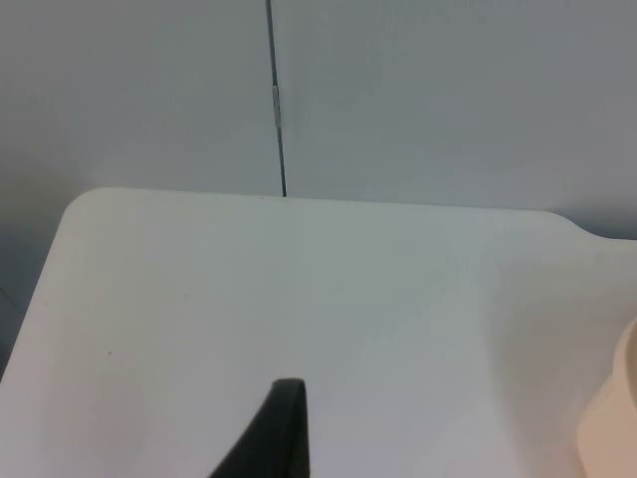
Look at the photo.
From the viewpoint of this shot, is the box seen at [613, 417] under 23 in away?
yep

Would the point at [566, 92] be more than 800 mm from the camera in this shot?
nope

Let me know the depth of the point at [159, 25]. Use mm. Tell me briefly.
The point at [159, 25] is at a depth of 452 mm.

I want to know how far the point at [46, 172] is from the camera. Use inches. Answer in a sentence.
The point at [46, 172] has a depth from the camera of 24.0 in.

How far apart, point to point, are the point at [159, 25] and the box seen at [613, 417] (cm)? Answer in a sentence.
Taking depth into account, the point at [159, 25] and the box seen at [613, 417] are 42.0 cm apart.

